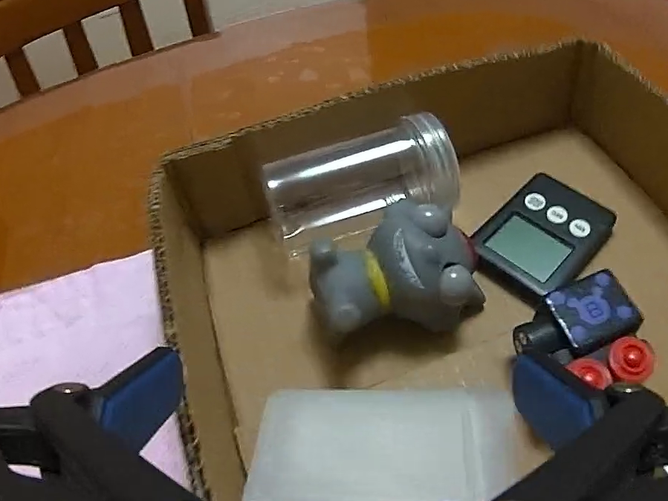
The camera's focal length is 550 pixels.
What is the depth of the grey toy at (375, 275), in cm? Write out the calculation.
Real span: about 6.9 cm
Edges: (311, 288), (475, 255)
Apparent span = sqrt((475 - 311)^2 + (288 - 255)^2) = 167 px
Distance from the camera = focal length * real span / apparent span = 550 * 6.9 / 167 = 22.7 cm
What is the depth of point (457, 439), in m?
0.157
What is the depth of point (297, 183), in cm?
24.3
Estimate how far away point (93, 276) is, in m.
0.296
